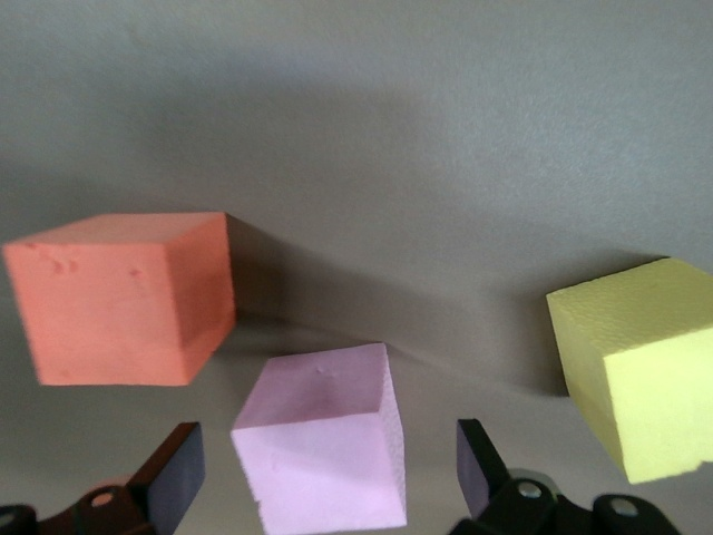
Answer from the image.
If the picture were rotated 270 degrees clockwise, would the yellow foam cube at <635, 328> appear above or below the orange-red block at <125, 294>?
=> above
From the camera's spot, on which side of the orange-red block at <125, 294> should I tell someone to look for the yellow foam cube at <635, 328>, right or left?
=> right
